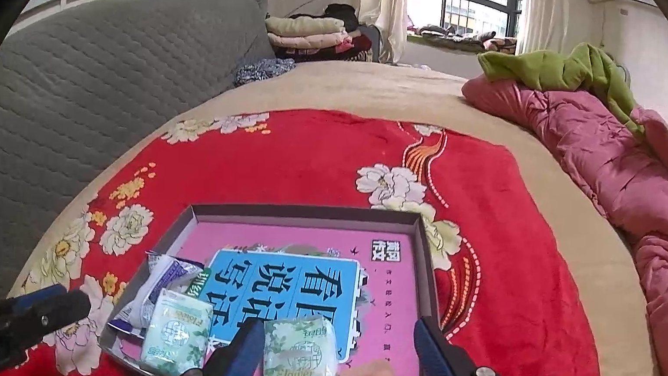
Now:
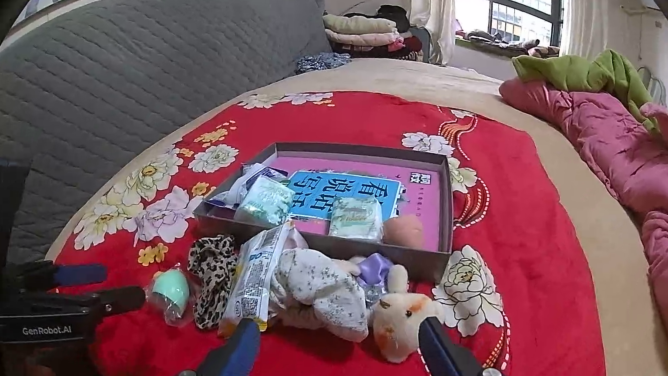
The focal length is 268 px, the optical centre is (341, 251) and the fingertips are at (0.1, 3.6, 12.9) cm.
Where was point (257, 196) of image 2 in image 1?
[160, 334]
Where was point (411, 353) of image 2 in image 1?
out of view
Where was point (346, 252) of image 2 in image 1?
out of view
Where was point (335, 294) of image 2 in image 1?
out of view
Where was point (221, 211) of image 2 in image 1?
[128, 342]
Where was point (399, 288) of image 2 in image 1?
out of view
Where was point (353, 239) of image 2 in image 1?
out of view
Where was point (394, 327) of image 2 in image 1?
out of view
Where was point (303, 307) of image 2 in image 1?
out of view
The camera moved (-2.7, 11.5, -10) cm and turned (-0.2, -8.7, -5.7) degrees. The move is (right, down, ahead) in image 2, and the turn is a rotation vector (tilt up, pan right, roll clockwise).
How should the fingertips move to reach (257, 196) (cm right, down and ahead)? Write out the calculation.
Same point in image 1: (160, 334)
Lens distortion: too large to triangulate
Estimated depth: about 29.0 cm
Right of the camera: about -9.6 cm
Down from the camera: about -6.3 cm
From the fingertips = (right, down, depth) - fingertips = (-9.6, -6.3, 29.0) - (0.1, 3.6, 12.9) = (-9.7, -9.9, 16.1) cm
Would closing now pinch that exact spot? no
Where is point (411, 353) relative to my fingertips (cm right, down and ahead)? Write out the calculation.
Same point in image 1: out of view, so can't triangulate
Estimated depth: about 19.7 cm
Right of the camera: about 5.5 cm
Down from the camera: about 8.1 cm
From the fingertips = (right, down, depth) - fingertips = (5.5, 8.1, 19.7) - (0.1, 3.6, 12.9) = (5.4, 4.5, 6.8) cm
Would closing now pinch that exact spot? no
